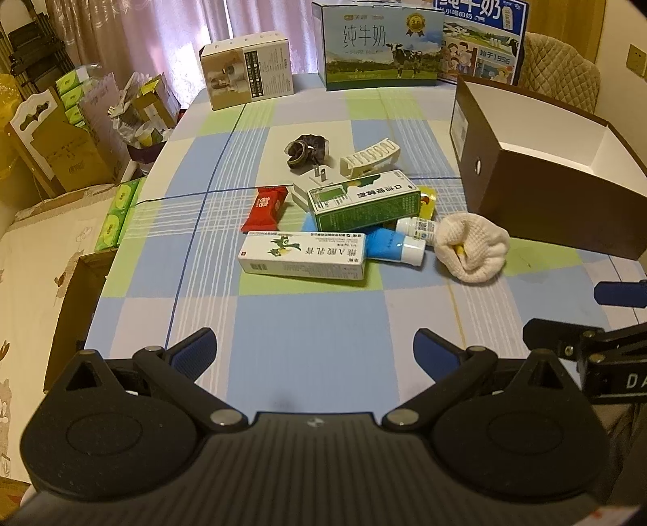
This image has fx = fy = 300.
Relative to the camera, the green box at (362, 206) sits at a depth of 0.300 metres.
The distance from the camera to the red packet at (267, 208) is 0.351 metres.
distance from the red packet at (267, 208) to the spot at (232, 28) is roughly 1.390 metres
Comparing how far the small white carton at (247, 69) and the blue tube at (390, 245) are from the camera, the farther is the small white carton.
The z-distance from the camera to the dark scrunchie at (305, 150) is 0.396 metres.
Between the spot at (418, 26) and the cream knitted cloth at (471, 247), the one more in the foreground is the cream knitted cloth at (471, 247).
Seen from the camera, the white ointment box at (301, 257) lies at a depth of 0.291 metres.
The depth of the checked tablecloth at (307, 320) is 0.286 metres.
